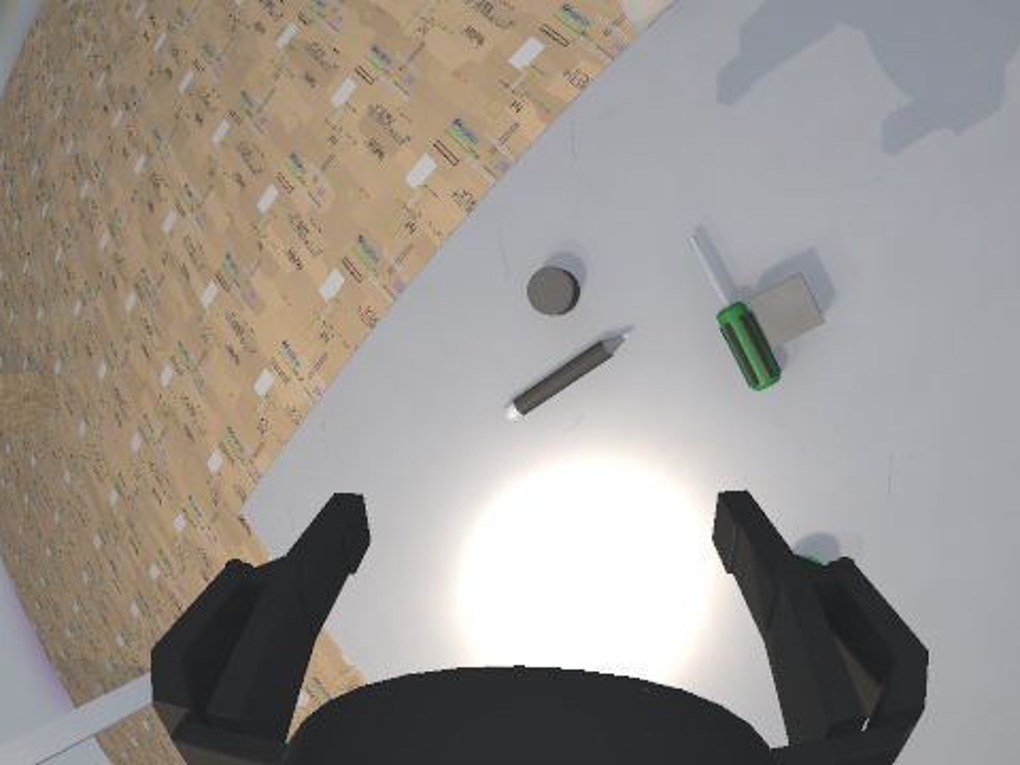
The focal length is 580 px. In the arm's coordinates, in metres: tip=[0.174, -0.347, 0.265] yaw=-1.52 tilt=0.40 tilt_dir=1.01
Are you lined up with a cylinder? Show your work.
Cylinder: at (553, 292)
Where the gripper would land: (667, 407)
Gap right in the picture: about -0.084 m
Gap up in the picture: about 0.089 m
Picture right, in the arm's axes = (cos(yaw), sin(yaw)) = (cos(-1.52), sin(-1.52)) = (0.051, -0.999)
Picture up, in the arm's axes = (-sin(yaw), cos(yaw)) = (0.999, 0.051)
Move = gap right * picture right + gap up * picture up = -0.084 * (0.051, -0.999) + 0.089 * (0.999, 0.051) = (0.085, 0.088) m
Goal = tip + move = (0.174, -0.347) + (0.085, 0.088) = (0.259, -0.259) m
Distance to move = sqrt(0.085^2 + 0.088^2) = 0.122 m
Lined up (within 0.02 m)? 0.122 >= 0.02, so no
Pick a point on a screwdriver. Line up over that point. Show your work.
Screwdriver: at (740, 332)
Where the gripper would land: (667, 407)
Gap right in the picture: about 0.057 m
Gap up in the picture: about 0.058 m
Picture right, in the arm's axes = (cos(yaw), sin(yaw)) = (cos(-1.52), sin(-1.52)) = (0.051, -0.999)
Picture up, in the arm's axes = (-sin(yaw), cos(yaw)) = (0.999, 0.051)
Move = gap right * picture right + gap up * picture up = 0.057 * (0.051, -0.999) + 0.058 * (0.999, 0.051) = (0.061, -0.054) m
Goal = tip + move = (0.174, -0.347) + (0.061, -0.054) = (0.235, -0.401) m
Distance to move = sqrt(0.061^2 + (-0.054)^2) = 0.081 m
Lined up before the move (within 0.02 m)? 0.081 >= 0.02, so no
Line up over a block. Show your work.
Block: at (787, 311)
Where the gripper would land: (667, 407)
Gap right in the picture: about 0.090 m
Gap up in the picture: about 0.073 m
Picture right, in the arm's axes = (cos(yaw), sin(yaw)) = (cos(-1.52), sin(-1.52)) = (0.051, -0.999)
Picture up, in the arm's axes = (-sin(yaw), cos(yaw)) = (0.999, 0.051)
Move = gap right * picture right + gap up * picture up = 0.090 * (0.051, -0.999) + 0.073 * (0.999, 0.051) = (0.078, -0.086) m
Goal = tip + move = (0.174, -0.347) + (0.078, -0.086) = (0.252, -0.433) m
Distance to move = sqrt(0.078^2 + (-0.086)^2) = 0.116 m
Lined up before the move (within 0.02 m)? 0.116 >= 0.02, so no
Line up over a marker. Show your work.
Marker: at (564, 377)
Where the gripper would land: (667, 407)
Gap right in the picture: about -0.078 m
Gap up in the picture: about 0.024 m
Picture right, in the arm's axes = (cos(yaw), sin(yaw)) = (cos(-1.52), sin(-1.52)) = (0.051, -0.999)
Picture up, in the arm's axes = (-sin(yaw), cos(yaw)) = (0.999, 0.051)
Move = gap right * picture right + gap up * picture up = -0.078 * (0.051, -0.999) + 0.024 * (0.999, 0.051) = (0.020, 0.079) m
Goal = tip + move = (0.174, -0.347) + (0.020, 0.079) = (0.194, -0.268) m
Distance to move = sqrt(0.020^2 + 0.079^2) = 0.081 m
Lined up before the move (within 0.02 m)? 0.081 >= 0.02, so no
